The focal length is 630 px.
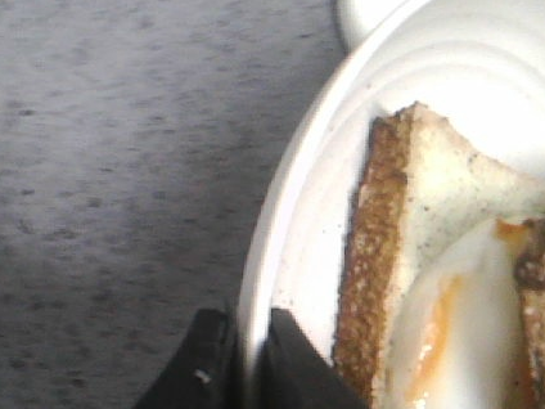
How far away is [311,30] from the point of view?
241 millimetres

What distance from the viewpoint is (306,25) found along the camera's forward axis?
23.9 centimetres

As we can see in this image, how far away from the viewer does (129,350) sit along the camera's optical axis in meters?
0.18

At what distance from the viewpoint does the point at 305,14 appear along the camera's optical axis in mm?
239

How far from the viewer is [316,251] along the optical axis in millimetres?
158

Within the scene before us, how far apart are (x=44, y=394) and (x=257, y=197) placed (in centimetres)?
9.1

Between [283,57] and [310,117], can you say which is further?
[283,57]

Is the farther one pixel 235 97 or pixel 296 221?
pixel 235 97

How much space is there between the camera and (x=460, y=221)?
0.17 meters

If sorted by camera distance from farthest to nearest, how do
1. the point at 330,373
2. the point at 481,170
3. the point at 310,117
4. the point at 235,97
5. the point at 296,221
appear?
1. the point at 235,97
2. the point at 481,170
3. the point at 296,221
4. the point at 310,117
5. the point at 330,373

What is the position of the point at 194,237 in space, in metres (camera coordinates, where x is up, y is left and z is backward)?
(-0.010, 0.024, -0.195)

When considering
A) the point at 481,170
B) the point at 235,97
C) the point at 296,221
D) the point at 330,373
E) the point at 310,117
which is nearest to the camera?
the point at 330,373

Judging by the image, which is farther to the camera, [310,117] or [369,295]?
[369,295]

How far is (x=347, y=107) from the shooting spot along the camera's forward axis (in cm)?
16.0

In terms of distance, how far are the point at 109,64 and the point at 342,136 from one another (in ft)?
0.24

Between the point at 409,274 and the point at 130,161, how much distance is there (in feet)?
0.28

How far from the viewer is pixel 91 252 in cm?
17.4

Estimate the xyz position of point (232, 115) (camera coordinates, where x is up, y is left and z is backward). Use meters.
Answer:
(0.030, 0.014, -0.211)

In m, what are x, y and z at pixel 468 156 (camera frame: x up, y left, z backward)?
(0.013, -0.053, -0.175)

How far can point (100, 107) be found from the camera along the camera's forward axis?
0.18 meters

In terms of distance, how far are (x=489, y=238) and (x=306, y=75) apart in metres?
0.10

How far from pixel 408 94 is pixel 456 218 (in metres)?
0.04

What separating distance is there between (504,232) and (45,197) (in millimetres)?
123
